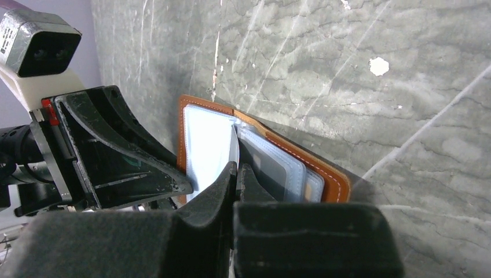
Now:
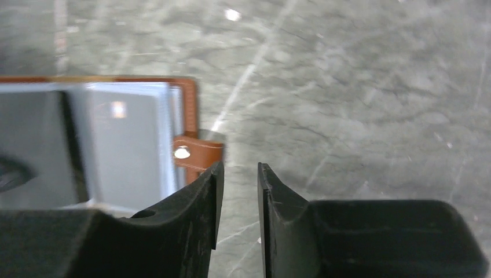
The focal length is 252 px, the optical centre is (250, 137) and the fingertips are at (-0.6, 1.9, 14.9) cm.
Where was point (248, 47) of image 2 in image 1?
[393, 119]
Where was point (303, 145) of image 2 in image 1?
out of view
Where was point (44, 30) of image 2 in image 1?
[207, 67]
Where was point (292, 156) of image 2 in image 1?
out of view
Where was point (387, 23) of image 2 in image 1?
out of view
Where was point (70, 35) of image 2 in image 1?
[219, 73]
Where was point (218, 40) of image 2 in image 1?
[351, 100]
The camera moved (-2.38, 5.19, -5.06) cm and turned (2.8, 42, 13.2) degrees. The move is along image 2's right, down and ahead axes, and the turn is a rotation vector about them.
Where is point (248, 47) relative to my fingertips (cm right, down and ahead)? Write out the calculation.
Match in image 1: (393, 119)
Lens distortion: small
Corrected for the turn = (393, 119) rotated by (-2.8, -42, -13.2) degrees = (190, 125)
Disparity in y = 125 − 47 = 78 px
Pixels from centre = 125 − 137 = -12 px
Depth = (focal length × move down − pixels from centre × move ahead) / disparity = (252 × 5.19 − (-12) × (-5.06)) / 78 = (1307.88 − 60.72) / 78 = 1247.16 / 78 = 16.0 cm
Right of the camera = (x − centre x) × depth / focal length = (248 − 250) × 16.0 / 252 = -0.1 cm
Down from the camera = (y − centre y) × depth / focal length = (47 − 137) × 16.0 / 252 = -5.7 cm
From the fingertips = (right, down, depth) − fingertips = (-0.1, -5.7, 16.0) − (-0.6, 1.9, 14.9) = (0.5, -7.6, 1.1) cm
Between the fingers? no
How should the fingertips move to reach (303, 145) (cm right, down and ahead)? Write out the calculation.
Match in image 1: out of view, so can't triangulate
Estimated depth ≈ 17.1 cm
Right of the camera = (x − centre x) × depth / focal length = (303 − 250) × 17.1 / 252 = 3.6 cm
Down from the camera = (y − centre y) × depth / focal length = (145 − 137) × 17.1 / 252 = 0.5 cm
From the fingertips = (right, down, depth) − fingertips = (3.6, 0.5, 17.1) − (-0.6, 1.9, 14.9) = (4.2, -1.4, 2.2) cm
Between the fingers? no
